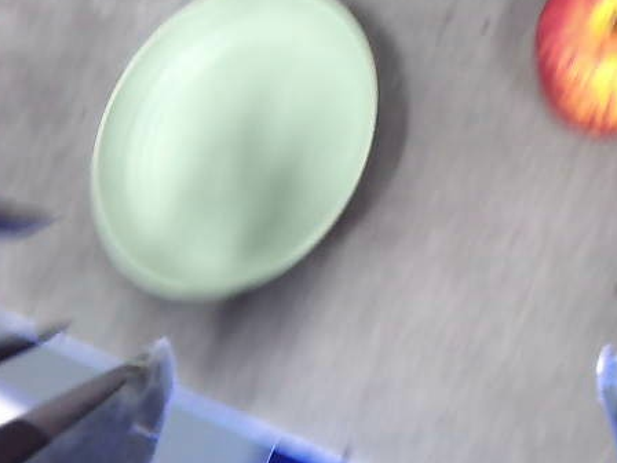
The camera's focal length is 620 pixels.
[INFO] fingertips → the plate at (x=237, y=127): 31.0 centimetres
